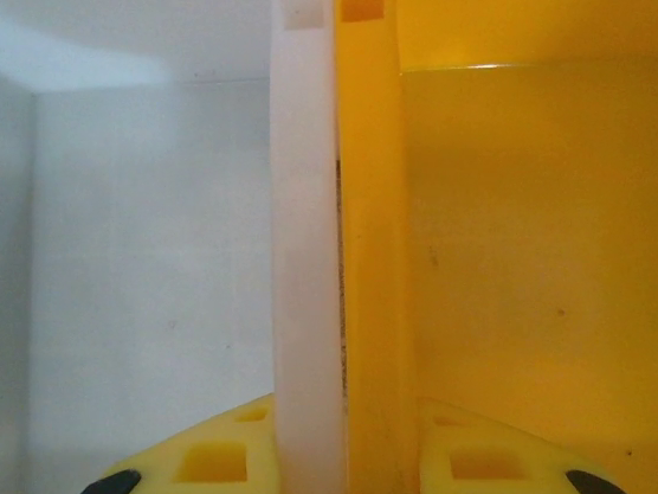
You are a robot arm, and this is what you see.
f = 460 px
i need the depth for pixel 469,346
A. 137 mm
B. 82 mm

A

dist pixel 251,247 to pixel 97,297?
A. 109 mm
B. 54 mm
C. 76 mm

B

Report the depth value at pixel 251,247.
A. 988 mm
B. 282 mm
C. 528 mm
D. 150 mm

D

